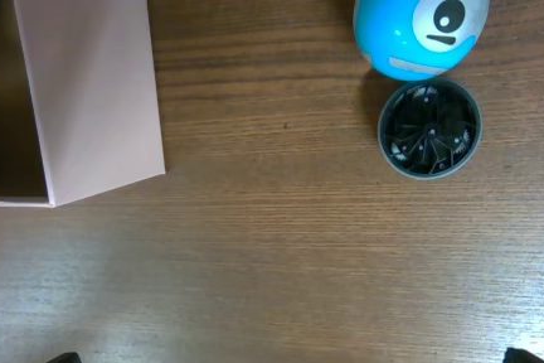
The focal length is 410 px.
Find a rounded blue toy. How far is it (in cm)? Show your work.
Position in the image: (416, 33)
Edge pixels: (357, 40), (475, 40)
Size in the image = 475 − 357 = 118 px
Actual size ≈ 5.3 cm
Distance = focal length × actual size / size in the image = 410 × 5.3 / 118 = 18.4 cm
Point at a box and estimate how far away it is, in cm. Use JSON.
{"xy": [24, 130], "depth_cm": 29.6}
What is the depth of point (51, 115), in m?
0.185
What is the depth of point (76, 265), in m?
0.321
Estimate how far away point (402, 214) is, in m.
0.253
